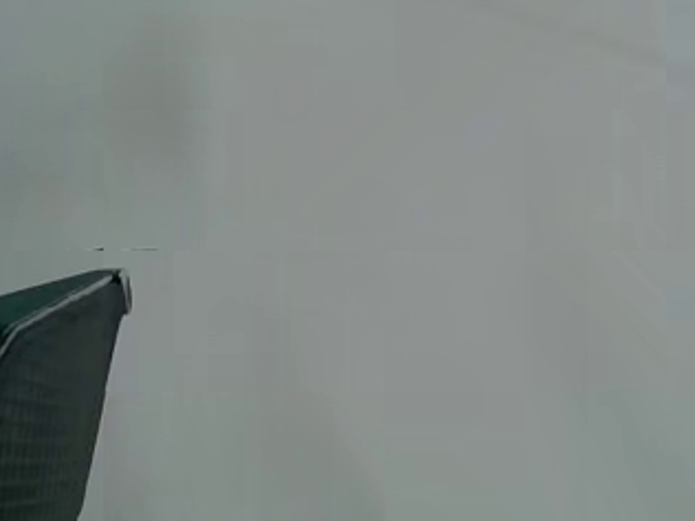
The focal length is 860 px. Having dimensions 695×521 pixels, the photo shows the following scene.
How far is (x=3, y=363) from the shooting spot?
72mm

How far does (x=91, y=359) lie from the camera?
3.64 inches

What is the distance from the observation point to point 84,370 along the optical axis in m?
0.090

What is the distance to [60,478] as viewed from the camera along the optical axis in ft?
0.271

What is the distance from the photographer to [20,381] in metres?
0.075
